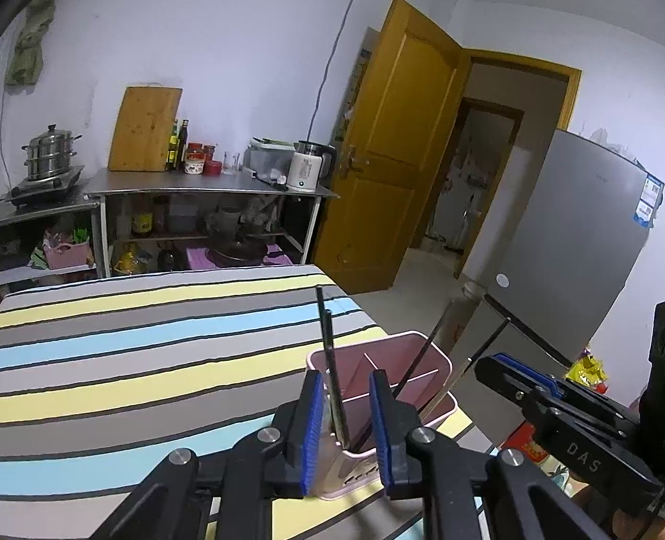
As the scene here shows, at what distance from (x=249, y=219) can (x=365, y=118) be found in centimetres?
82.5

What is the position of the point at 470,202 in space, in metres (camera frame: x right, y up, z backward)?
(1.879, 0.975, -3.668)

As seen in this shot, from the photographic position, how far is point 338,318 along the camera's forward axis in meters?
0.55

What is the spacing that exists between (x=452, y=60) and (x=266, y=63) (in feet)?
3.84

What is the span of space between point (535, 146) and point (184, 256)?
3.04 m

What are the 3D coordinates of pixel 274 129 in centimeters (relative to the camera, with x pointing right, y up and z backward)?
(-34.2, 82.8, -155.9)

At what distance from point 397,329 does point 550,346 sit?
1.09m

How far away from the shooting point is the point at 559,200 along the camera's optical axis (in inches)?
32.74

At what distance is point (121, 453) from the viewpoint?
21.1cm

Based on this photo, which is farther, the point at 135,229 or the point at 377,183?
the point at 377,183

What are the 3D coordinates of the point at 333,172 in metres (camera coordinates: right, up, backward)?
(0.003, 0.530, -1.532)

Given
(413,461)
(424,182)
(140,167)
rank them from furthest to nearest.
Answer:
1. (424,182)
2. (140,167)
3. (413,461)

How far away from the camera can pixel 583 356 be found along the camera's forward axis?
2.936ft

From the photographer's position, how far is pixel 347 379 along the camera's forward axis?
0.30 meters

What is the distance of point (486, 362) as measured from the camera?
0.16 metres

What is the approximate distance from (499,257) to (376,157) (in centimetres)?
186.3

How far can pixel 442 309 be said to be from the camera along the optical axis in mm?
2294

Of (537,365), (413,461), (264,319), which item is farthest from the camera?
(537,365)

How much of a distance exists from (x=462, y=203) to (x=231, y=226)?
3.21 metres

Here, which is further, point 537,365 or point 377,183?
point 377,183

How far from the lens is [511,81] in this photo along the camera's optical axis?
2207 mm

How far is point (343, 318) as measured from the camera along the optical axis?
0.56 metres

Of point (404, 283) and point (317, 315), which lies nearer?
point (317, 315)
